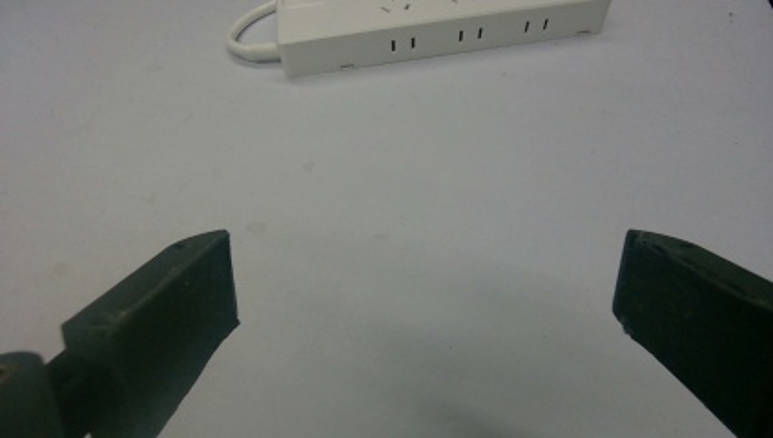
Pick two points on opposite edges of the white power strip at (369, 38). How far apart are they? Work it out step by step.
Real size ≈ 23.3 cm
Opposite edges: (230, 38), (564, 38)
Size in the image = 564 − 230 = 334 px
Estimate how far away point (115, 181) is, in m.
0.209
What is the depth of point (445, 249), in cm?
17.3
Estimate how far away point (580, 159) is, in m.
0.200
